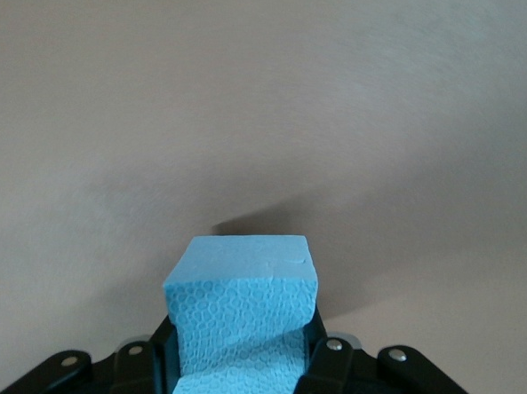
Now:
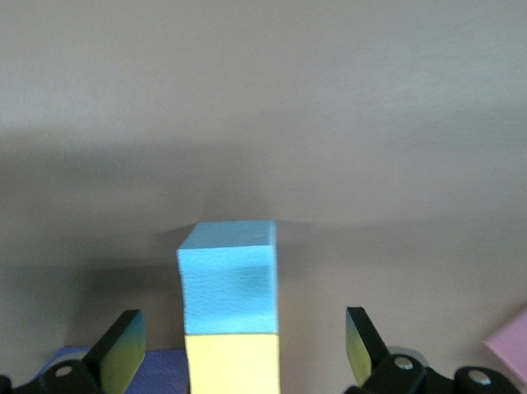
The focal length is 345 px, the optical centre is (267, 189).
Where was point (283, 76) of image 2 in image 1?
[234, 176]
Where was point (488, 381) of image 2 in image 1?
on the gripper
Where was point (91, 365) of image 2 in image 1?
on the gripper
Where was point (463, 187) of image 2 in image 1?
[525, 221]
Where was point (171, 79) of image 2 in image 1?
[108, 230]
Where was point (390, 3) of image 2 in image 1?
[330, 36]
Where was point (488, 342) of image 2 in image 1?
out of view
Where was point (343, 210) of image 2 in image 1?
[376, 306]
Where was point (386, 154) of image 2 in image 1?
[403, 219]
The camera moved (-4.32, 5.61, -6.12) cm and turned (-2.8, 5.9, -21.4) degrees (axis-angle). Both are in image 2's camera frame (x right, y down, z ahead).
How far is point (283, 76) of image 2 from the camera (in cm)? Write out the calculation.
In image 1: (234, 176)
Lens distortion: small
Corrected for the turn = (234, 176) rotated by (2.8, -5.9, 21.4) degrees = (209, 141)
Shift in x = 209 - 283 = -74 px
Pixels from centre = 209 - 267 = -58 px
Depth = (focal length * move right - pixels from centre * move ahead) / shift = (345 * (-4.32) - (-58) * (-6.12)) / (-74) = (-1490.4 - 354.96) / (-74) = -1845.36 / (-74) = 24.9 cm
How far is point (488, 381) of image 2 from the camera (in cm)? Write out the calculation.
In image 1: it moves with the camera, so can't triangulate
Depth by eye: about 9.3 cm
